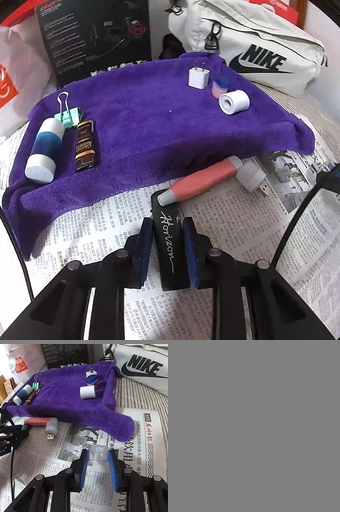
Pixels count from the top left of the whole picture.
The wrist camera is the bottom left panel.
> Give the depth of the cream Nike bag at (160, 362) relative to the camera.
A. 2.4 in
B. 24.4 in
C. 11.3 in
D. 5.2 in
D
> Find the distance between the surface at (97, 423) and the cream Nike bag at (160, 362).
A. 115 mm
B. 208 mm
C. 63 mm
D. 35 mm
B
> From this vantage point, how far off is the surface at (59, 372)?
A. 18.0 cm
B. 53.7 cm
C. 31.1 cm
C
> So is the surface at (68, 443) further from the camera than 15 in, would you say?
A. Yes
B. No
B
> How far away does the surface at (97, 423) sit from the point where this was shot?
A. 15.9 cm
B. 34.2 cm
A
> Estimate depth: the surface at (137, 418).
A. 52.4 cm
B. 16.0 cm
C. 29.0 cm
B
